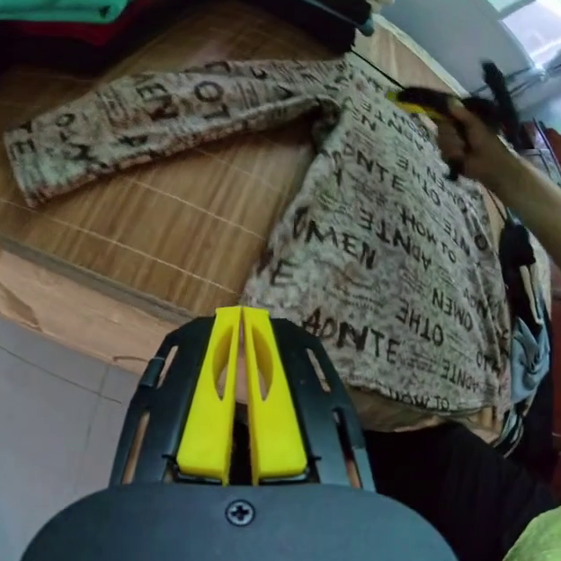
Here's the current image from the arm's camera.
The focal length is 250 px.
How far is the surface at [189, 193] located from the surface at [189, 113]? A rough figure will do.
12 cm
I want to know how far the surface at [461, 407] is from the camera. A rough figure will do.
41 cm
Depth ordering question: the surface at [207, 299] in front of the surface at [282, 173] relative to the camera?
yes
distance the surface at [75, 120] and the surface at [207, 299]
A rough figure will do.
30 cm
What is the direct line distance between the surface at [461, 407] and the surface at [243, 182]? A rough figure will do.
57 cm
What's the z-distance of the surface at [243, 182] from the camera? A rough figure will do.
31 cm
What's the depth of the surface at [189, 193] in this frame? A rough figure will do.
28 cm
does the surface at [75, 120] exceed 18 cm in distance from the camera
yes
